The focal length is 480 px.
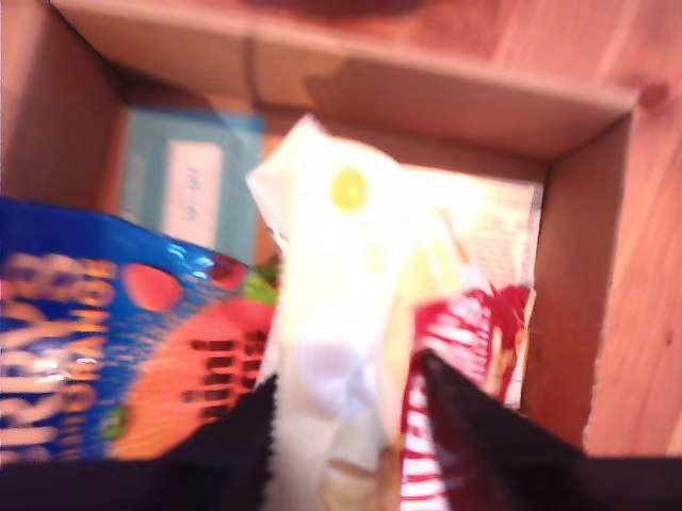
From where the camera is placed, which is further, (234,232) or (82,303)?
(234,232)

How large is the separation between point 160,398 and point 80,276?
0.150 feet

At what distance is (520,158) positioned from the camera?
217mm

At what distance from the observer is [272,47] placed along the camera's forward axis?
0.537 ft

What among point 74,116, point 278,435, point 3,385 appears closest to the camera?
point 278,435

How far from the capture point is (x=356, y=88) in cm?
18.2

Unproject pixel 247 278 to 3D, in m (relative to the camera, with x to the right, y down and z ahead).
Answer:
(-0.036, 0.006, 0.170)

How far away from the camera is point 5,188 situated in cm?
15.6

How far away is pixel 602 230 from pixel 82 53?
19.6 cm

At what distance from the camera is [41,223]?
139 millimetres

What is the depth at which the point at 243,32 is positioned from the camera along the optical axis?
159 mm

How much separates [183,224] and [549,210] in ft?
0.529

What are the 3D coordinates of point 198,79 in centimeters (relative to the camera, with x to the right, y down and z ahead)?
(-6.2, -7.5, 19.9)

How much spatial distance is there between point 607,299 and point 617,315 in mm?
73

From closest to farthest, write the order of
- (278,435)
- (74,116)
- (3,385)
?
(278,435) < (3,385) < (74,116)

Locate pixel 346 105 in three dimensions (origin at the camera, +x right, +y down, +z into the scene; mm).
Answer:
(-1, -64, 200)

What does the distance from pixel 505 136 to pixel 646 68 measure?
87 millimetres

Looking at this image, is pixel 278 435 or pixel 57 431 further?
pixel 57 431

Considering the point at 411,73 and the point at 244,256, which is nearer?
the point at 411,73

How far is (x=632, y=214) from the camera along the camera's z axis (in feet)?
0.717

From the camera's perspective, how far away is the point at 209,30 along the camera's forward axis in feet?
0.528

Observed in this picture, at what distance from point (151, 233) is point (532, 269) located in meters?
0.157

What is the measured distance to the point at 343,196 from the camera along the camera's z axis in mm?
101
